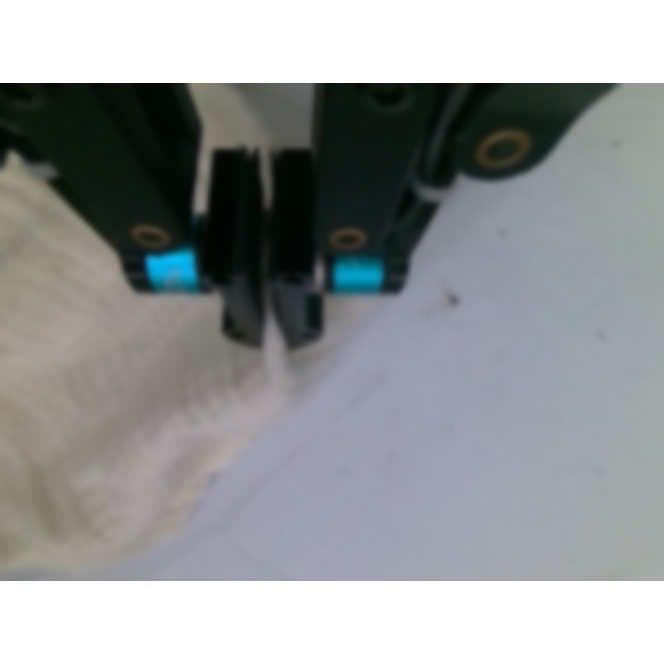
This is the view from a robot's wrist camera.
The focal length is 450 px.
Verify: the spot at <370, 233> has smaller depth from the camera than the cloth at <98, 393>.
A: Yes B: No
A
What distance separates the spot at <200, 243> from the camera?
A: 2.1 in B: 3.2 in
B
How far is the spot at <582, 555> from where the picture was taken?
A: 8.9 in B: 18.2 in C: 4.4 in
A
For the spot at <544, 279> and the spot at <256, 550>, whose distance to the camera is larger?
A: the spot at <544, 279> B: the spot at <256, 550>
B
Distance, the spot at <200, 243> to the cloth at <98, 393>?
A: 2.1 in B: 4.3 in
B
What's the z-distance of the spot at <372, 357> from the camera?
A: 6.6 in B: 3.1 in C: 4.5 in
A
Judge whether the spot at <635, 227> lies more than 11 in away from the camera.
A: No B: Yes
A
